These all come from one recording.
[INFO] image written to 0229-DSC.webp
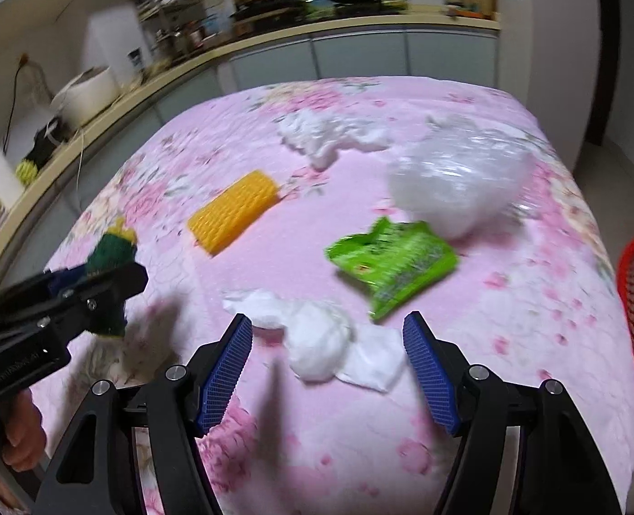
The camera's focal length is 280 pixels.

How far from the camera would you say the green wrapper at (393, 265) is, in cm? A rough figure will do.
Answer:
14 cm.
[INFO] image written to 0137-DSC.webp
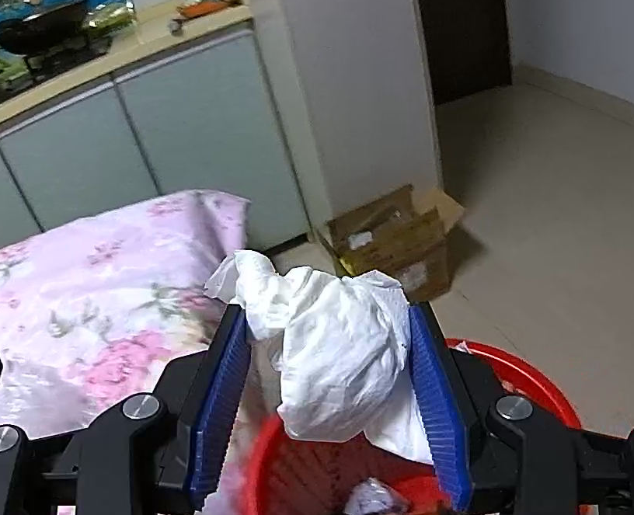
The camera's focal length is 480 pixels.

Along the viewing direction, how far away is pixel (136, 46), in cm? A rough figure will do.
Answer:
Estimated at 105 cm.
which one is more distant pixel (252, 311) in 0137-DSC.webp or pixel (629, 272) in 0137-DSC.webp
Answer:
Pixel (629, 272) in 0137-DSC.webp is further away.
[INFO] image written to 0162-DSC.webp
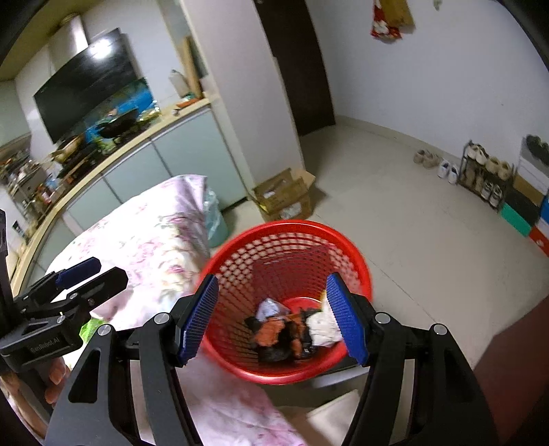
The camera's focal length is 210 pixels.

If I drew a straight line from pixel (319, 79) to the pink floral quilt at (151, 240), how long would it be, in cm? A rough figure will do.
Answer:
Somewhere around 222 cm.
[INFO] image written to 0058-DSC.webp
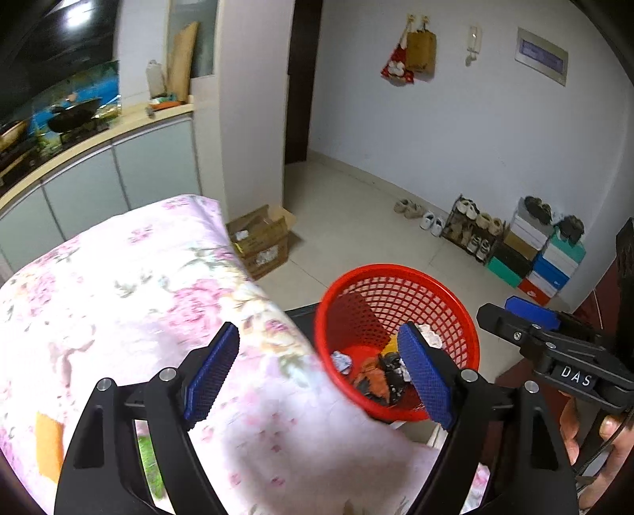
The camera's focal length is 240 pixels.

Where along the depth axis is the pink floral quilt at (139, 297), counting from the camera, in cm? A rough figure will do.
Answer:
22 cm from the camera.
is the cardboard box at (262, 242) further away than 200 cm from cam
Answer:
no
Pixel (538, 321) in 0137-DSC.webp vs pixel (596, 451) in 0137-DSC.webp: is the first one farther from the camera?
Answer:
yes
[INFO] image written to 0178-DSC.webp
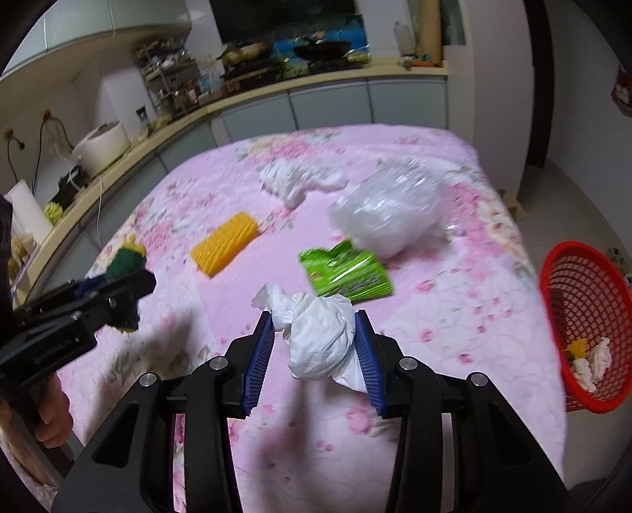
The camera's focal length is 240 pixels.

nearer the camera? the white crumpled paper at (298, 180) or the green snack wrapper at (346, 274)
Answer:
Pretty sure it's the green snack wrapper.
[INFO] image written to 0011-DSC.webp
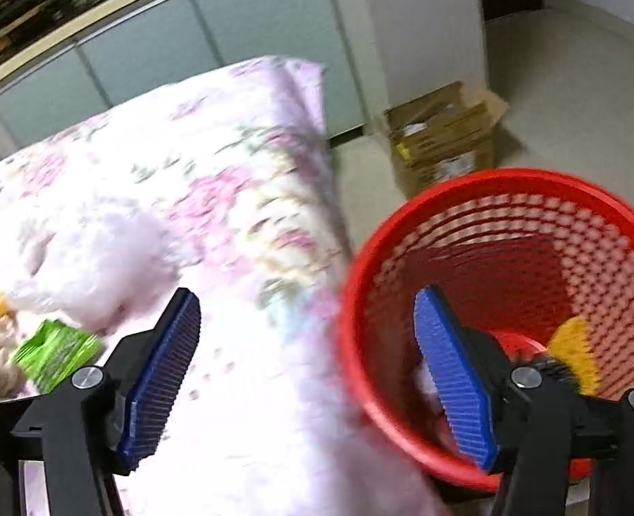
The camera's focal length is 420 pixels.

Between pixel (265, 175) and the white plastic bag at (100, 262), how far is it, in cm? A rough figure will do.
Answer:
I'd say 14 cm.
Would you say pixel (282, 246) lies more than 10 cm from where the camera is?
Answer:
yes
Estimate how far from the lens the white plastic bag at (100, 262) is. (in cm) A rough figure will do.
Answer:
Looks like 22 cm.
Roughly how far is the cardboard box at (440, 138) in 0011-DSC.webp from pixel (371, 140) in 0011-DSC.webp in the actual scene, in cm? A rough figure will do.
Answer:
They're about 46 cm apart.
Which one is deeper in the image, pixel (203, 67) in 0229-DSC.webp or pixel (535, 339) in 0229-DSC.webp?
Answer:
Pixel (203, 67) in 0229-DSC.webp lies farther out.
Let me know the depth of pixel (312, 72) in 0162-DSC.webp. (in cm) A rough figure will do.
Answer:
Its depth is about 170 cm.
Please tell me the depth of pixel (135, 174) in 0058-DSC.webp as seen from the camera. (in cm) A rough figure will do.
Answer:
Somewhere near 79 cm.
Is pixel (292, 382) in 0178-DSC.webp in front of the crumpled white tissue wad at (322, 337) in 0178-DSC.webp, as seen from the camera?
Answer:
no
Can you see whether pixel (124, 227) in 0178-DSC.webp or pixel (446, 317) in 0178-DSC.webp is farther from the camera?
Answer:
pixel (124, 227) in 0178-DSC.webp
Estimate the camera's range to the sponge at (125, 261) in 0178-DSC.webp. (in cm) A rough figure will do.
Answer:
I'd say 13 cm.
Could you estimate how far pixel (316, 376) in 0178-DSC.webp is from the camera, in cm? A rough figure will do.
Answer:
I'd estimate 10 cm.
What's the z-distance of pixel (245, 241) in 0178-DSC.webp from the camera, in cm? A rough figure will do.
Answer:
The depth is 25 cm.
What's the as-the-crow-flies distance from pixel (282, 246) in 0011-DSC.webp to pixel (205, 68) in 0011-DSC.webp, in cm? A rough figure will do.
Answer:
I get 104 cm.
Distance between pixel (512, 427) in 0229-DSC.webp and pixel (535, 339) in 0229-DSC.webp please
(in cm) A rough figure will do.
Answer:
Somewhere around 5 cm.
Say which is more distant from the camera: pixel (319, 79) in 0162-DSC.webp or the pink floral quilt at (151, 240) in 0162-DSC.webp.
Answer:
I think pixel (319, 79) in 0162-DSC.webp.
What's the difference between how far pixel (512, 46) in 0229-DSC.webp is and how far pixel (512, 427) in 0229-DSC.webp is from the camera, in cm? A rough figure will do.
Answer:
Estimated 48 cm.
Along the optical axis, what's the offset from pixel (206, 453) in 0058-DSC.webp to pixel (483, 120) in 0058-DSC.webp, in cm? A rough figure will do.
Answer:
100 cm more distance.
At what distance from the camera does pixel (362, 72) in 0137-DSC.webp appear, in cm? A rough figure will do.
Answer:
It's roughly 100 cm from the lens.
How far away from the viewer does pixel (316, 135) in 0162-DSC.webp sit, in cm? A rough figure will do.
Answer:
201 cm or so.
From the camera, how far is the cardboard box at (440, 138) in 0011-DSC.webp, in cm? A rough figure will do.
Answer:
I'd estimate 99 cm.
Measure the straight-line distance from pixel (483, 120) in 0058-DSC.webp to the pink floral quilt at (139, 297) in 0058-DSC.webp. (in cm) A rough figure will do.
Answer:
Around 187 cm, point to point.
